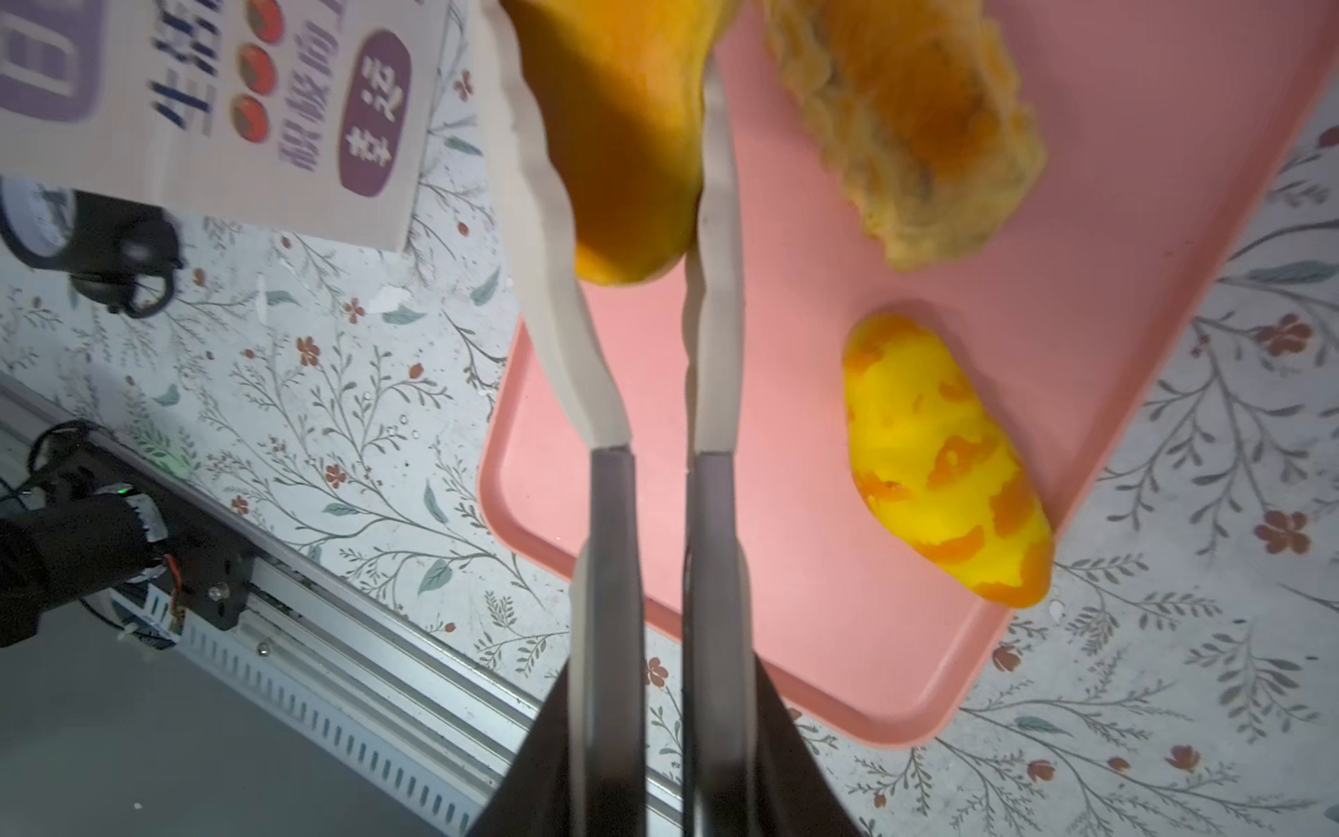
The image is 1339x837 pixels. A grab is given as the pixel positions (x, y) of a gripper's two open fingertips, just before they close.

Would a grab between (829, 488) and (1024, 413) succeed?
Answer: Yes

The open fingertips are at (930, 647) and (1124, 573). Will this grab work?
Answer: No

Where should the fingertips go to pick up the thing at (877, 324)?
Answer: [[841, 509], [1015, 407]]

